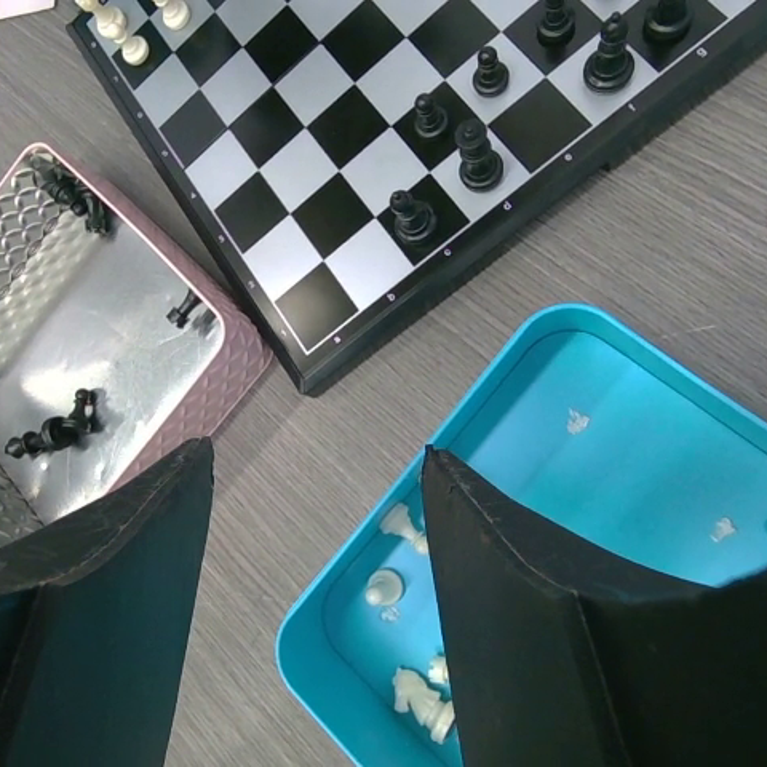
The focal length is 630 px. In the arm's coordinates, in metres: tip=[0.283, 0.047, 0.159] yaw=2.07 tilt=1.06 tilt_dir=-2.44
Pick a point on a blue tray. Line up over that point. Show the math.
Blue tray: at (603, 435)
Where the gripper would land: (427, 469)
Gap right in the picture ≈ 0.074 m
Gap up in the picture ≈ 0.013 m
Picture right, in the arm's axes = (cos(yaw), sin(yaw)) = (cos(2.07), sin(2.07)) = (-0.479, 0.878)
Picture up, in the arm's axes = (-sin(yaw), cos(yaw)) = (-0.878, -0.479)
Move = gap right × picture right + gap up × picture up = 0.074 × (-0.479, 0.878) + 0.013 × (-0.878, -0.479) = (-0.047, 0.059) m
Goal = tip + move = (0.283, 0.047) + (-0.047, 0.059) = (0.236, 0.106) m
Length of the move = √((-0.047)² + 0.059²) = 0.075 m
Lined up before moving (within 0.02 m)? 0.075 ≥ 0.02, so no
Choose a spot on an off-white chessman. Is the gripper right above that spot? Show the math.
Off-white chessman: at (117, 31)
Where the gripper would land: (427, 469)
Gap right in the picture ≈ -0.169 m
Gap up in the picture ≈ 0.248 m
Picture right, in the arm's axes = (cos(yaw), sin(yaw)) = (cos(2.07), sin(2.07)) = (-0.479, 0.878)
Picture up, in the arm's axes = (-sin(yaw), cos(yaw)) = (-0.878, -0.479)
Move = gap right × picture right + gap up × picture up = -0.169 × (-0.479, 0.878) + 0.248 × (-0.878, -0.479) = (-0.137, -0.267) m
Goal = tip + move = (0.283, 0.047) + (-0.137, -0.267) = (0.146, -0.220) m
Length of the move = √((-0.137)² + (-0.267)²) = 0.300 m
Lined up (within 0.02 m)? 0.300 ≥ 0.02, so no
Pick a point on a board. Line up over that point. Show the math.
Board: at (269, 111)
Where the gripper would land: (427, 469)
Gap right in the picture ≈ -0.074 m
Gap up in the picture ≈ 0.182 m
Picture right, in the arm's axes = (cos(yaw), sin(yaw)) = (cos(2.07), sin(2.07)) = (-0.479, 0.878)
Picture up, in the arm's axes = (-sin(yaw), cos(yaw)) = (-0.878, -0.479)
Move = gap right × picture right + gap up × picture up = -0.074 × (-0.479, 0.878) + 0.182 × (-0.878, -0.479) = (-0.124, -0.152) m
Goal = tip + move = (0.283, 0.047) + (-0.124, -0.152) = (0.159, -0.105) m
Length of the move = √((-0.124)² + (-0.152)²) = 0.196 m
Lined up before moving (within 0.02 m)? 0.196 ≥ 0.02, so no
